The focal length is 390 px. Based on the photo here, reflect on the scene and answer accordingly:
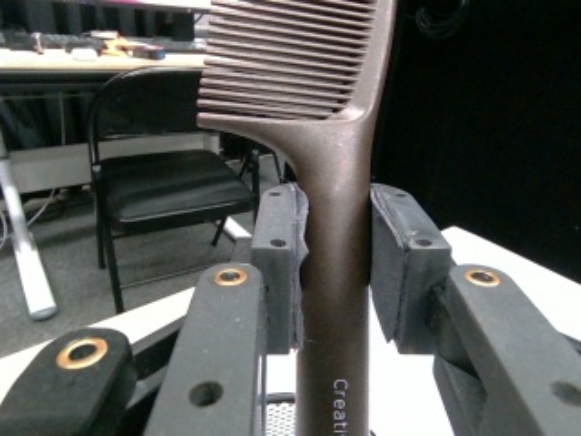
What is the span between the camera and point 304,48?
0.11 m

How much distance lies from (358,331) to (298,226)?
0.03m

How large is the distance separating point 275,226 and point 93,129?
0.94 metres

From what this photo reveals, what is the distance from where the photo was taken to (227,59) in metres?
0.11

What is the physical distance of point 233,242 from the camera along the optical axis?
1633 mm

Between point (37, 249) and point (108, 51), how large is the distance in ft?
2.75

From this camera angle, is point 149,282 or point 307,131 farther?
point 149,282

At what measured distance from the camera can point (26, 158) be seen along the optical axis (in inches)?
51.26

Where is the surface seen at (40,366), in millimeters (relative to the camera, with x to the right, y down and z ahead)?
(-36, 21, 58)

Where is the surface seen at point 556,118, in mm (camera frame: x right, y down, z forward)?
(664, -247, 948)

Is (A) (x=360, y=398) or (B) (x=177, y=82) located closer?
(A) (x=360, y=398)

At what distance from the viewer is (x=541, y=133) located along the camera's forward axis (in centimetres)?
98.4

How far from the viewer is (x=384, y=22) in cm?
10.9

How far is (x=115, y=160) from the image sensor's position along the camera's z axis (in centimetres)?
121.9

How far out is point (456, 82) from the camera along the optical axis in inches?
46.66

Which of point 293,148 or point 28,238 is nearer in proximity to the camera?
point 293,148

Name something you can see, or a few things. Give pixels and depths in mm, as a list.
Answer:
- dark brown comb (334, 300): 100 mm

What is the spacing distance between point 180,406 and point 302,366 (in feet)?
0.20
